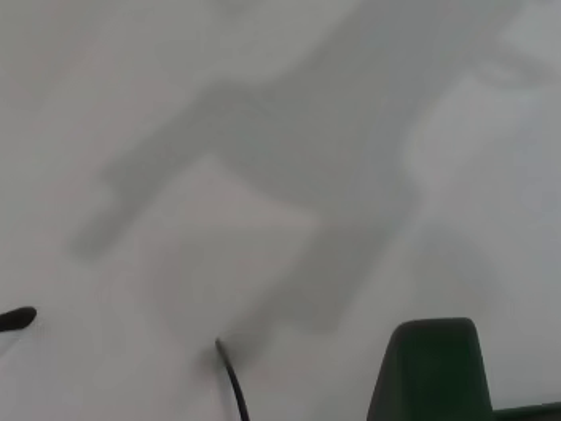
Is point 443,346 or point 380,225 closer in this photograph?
point 443,346

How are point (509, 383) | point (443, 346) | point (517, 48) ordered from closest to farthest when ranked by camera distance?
point (443, 346)
point (509, 383)
point (517, 48)

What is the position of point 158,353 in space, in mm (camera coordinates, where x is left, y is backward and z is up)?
(35, -277, -41)

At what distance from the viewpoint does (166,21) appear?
0.347 m

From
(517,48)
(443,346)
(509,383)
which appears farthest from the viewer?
(517,48)

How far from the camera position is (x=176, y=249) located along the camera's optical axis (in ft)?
0.965

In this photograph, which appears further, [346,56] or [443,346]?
[346,56]

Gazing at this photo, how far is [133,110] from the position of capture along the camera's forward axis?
32.9 centimetres

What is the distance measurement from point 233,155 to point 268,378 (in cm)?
7.8

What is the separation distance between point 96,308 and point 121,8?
0.122 metres

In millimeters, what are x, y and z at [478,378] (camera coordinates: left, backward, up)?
(-35, -174, -30)

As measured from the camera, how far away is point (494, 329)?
0.256 m

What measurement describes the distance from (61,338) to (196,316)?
0.043m

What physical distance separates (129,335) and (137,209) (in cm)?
4.4

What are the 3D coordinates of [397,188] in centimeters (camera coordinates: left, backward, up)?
(-3.4, -28.6, 0.6)

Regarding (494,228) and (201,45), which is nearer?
(494,228)

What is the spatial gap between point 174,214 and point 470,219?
90mm

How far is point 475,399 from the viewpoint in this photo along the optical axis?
0.172 meters

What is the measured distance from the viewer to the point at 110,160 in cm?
32.0

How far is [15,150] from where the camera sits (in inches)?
13.12

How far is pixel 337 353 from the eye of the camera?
10.36 inches

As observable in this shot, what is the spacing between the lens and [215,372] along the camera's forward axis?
269mm

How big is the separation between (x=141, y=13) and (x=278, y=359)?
149mm
